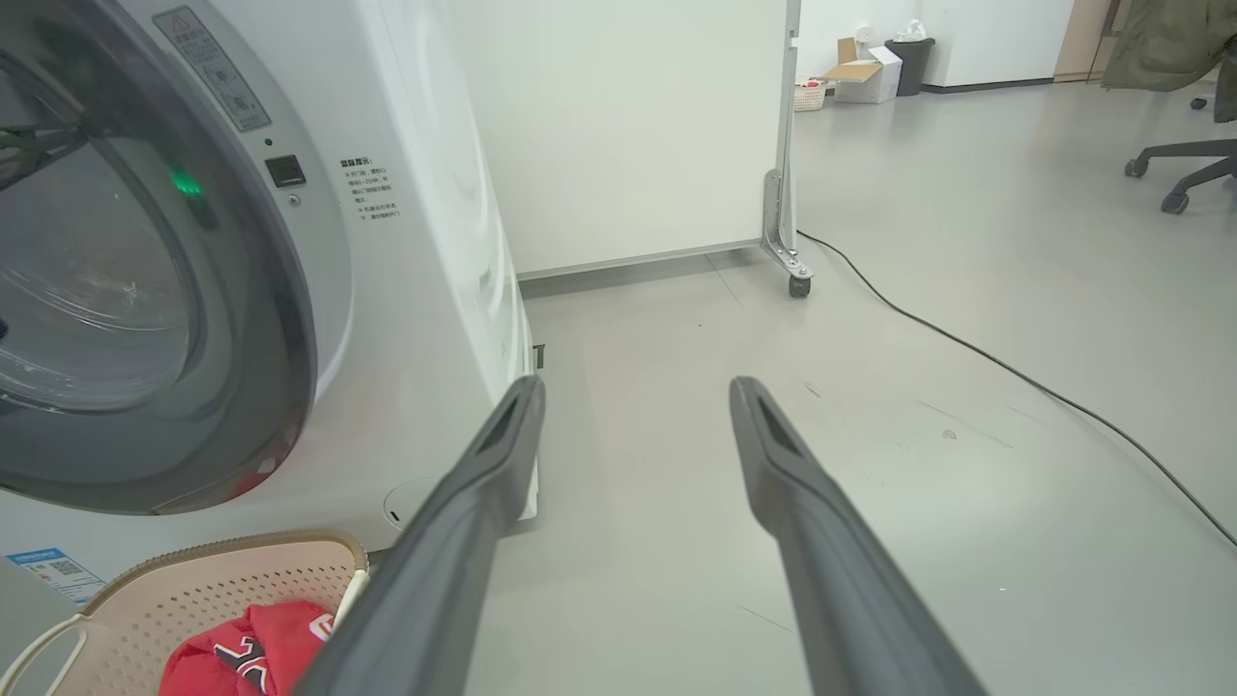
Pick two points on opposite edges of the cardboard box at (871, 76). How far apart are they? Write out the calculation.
Real size: about 35.1 cm
Edge pixels: (835, 67), (898, 83)
Size in pixels = sqrt((898 - 835)^2 + (83 - 67)^2) = 65 px
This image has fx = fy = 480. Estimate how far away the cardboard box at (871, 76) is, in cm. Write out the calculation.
Depth = focal length * real size / size in pixels = 480 * 35.1 / 65 = 259.2 cm
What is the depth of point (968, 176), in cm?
147.9
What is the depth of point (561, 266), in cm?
106.5
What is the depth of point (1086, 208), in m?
1.21
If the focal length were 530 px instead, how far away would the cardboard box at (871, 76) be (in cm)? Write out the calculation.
Depth = focal length * real size / size in pixels = 530 * 35.1 / 65 = 286.2 cm
